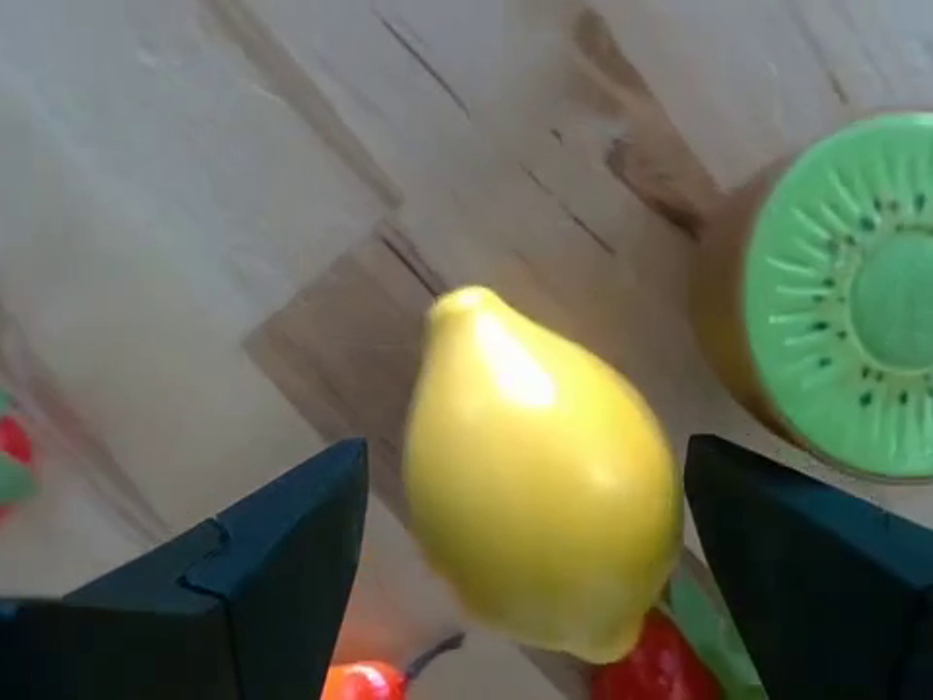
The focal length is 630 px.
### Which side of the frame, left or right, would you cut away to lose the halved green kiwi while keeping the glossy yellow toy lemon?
right

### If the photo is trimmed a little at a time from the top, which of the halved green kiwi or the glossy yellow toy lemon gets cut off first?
the halved green kiwi

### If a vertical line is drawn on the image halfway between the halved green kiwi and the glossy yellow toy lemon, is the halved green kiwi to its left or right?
right

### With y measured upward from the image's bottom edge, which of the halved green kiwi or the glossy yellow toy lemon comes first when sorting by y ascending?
the glossy yellow toy lemon

